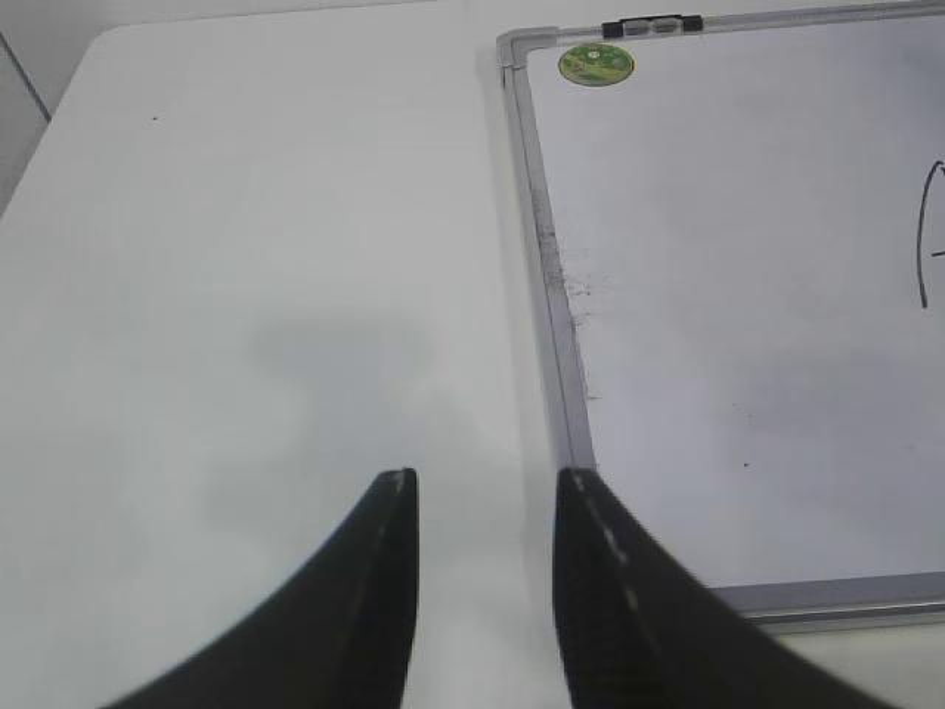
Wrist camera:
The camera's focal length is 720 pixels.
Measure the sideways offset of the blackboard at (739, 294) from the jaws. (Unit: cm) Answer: Right by 13.8 centimetres.
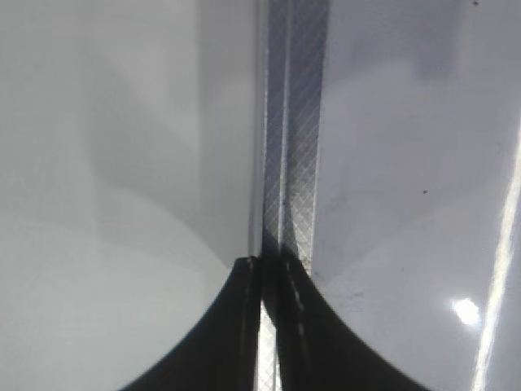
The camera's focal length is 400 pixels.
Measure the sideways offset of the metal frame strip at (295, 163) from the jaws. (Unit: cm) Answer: Right by 0.7 centimetres.
